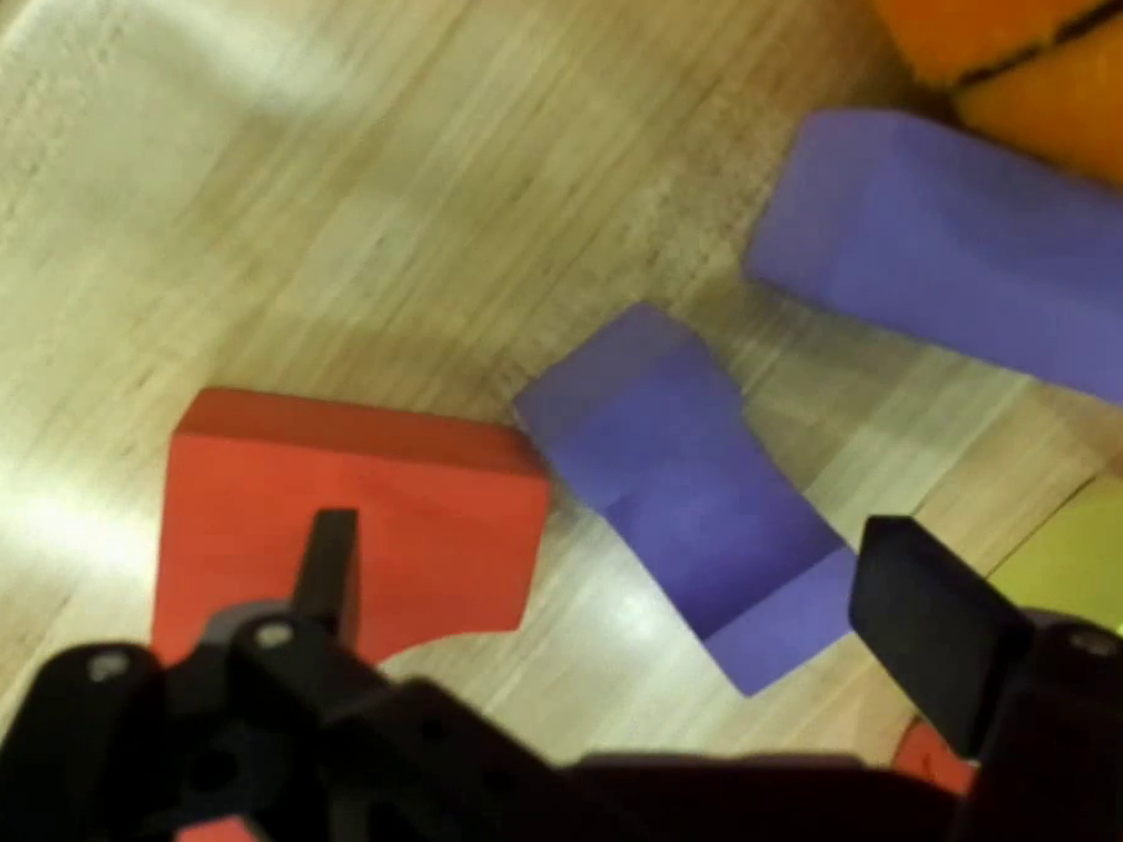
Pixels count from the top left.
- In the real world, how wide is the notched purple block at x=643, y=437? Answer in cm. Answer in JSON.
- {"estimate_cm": 3.5}
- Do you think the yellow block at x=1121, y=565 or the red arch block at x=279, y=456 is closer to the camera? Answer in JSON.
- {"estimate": "red arch block"}
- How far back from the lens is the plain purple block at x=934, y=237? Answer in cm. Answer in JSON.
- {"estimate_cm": 16.5}
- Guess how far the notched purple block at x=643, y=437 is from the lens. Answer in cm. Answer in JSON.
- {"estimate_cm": 17.8}
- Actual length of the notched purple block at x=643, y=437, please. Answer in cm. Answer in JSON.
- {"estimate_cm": 8.2}
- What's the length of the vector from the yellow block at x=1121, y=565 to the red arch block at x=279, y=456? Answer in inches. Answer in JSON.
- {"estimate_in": 7.3}
